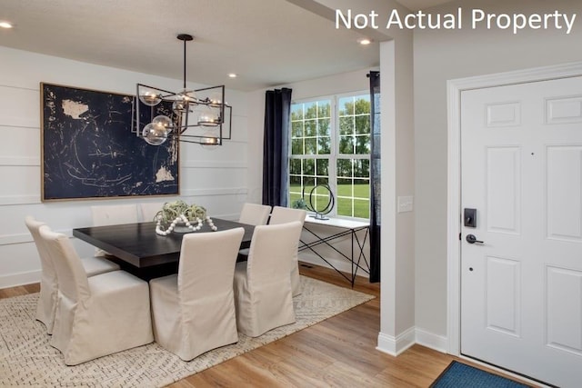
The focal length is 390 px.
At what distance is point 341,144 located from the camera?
211 inches

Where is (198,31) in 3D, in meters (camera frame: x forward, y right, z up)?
(3.58, -0.85, 1.50)

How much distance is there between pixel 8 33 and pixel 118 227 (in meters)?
2.13

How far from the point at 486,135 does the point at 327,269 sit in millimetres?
3129

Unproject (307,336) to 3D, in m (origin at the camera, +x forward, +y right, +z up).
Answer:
(3.24, 0.14, -1.18)

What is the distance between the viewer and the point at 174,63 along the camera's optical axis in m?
4.71

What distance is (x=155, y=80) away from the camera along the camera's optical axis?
537 centimetres

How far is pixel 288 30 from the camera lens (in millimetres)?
3580

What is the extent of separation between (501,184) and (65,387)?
3144 mm

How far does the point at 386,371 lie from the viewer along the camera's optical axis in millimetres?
2695

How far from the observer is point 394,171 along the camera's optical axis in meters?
2.91

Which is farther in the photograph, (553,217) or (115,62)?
(115,62)

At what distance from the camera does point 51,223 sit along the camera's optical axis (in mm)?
4594

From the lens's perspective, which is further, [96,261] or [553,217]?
[96,261]

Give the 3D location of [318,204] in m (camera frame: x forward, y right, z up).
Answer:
(5.66, 0.40, -0.16)

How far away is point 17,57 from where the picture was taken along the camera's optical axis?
4305mm

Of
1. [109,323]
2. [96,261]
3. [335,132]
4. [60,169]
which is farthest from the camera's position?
[335,132]

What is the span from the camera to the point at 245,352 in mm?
2949

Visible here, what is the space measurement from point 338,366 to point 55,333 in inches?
84.7

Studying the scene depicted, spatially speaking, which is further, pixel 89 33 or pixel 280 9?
pixel 89 33

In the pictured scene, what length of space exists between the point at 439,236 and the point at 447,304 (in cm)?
51

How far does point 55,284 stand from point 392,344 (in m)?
2.70

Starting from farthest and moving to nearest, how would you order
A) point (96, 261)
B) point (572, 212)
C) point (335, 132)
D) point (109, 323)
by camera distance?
point (335, 132) > point (96, 261) > point (109, 323) > point (572, 212)
